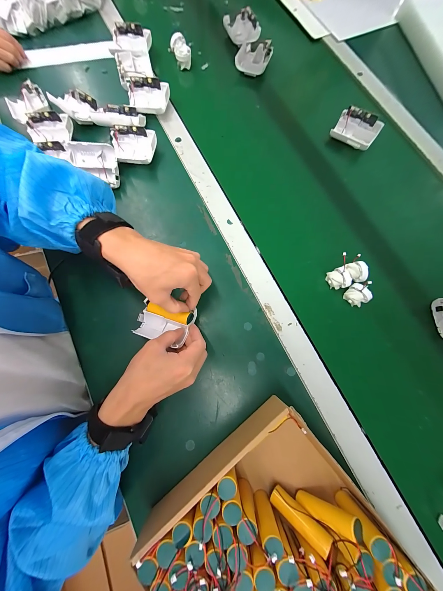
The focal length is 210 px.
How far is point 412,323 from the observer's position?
1.169 ft

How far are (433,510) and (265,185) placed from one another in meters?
0.58

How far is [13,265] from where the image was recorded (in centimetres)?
24.8

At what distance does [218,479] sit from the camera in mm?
227

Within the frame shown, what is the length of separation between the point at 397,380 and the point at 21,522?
516 mm

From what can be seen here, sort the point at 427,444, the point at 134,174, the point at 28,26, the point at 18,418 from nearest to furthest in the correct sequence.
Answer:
the point at 18,418 < the point at 427,444 < the point at 134,174 < the point at 28,26

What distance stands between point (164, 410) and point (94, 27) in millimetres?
869

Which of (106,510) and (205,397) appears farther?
(205,397)

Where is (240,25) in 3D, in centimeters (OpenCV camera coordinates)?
(4.5, -65.4, 50.2)

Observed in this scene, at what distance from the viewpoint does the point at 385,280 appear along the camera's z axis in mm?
372

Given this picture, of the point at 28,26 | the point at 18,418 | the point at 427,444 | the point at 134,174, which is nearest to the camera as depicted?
the point at 18,418

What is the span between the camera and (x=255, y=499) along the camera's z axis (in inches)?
10.71

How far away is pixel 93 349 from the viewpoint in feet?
1.10

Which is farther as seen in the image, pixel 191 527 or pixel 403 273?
pixel 403 273

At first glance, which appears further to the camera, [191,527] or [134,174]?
[134,174]

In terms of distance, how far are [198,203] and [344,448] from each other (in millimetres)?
458

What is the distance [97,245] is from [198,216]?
0.20m

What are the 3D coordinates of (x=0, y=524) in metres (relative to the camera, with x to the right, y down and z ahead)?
(-0.223, 0.230, 0.208)

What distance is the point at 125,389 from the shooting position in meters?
0.23

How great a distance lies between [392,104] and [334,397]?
63.4 cm

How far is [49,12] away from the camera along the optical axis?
1.544 feet

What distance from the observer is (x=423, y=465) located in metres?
0.31

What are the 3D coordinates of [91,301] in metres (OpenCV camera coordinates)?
(-0.219, 0.011, 0.350)
